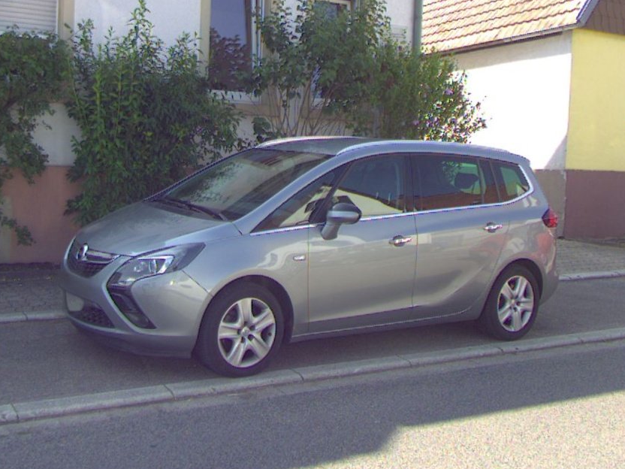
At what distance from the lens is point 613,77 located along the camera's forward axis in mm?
14267

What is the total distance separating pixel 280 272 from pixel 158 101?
143 inches

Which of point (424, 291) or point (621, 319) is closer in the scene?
point (424, 291)

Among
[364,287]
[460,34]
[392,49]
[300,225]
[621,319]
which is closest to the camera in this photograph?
[300,225]

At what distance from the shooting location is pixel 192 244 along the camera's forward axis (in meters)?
4.95

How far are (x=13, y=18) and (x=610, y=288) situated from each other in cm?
755

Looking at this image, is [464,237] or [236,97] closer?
[464,237]

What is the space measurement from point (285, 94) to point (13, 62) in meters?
3.83

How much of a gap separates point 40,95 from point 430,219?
4.73m

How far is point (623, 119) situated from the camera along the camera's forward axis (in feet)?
47.8

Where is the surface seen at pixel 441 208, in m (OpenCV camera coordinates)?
(1.02, -0.21, 6.29)

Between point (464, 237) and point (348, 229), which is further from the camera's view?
point (464, 237)

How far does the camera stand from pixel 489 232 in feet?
21.5

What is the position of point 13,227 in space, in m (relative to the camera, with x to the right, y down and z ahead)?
(-3.41, -0.06, 8.05)

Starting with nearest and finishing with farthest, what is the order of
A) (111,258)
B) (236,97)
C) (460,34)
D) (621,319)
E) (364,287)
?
(111,258) → (364,287) → (621,319) → (236,97) → (460,34)

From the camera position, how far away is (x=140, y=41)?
861cm

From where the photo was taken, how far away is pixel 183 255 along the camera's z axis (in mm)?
4913

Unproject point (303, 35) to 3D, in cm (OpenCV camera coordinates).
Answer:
(-11, -234, 901)

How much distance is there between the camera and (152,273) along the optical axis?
188 inches

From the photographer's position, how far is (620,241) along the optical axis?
1342 cm

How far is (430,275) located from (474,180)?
98 centimetres

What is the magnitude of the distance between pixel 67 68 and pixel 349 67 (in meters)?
3.46

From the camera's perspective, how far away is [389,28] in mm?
11169
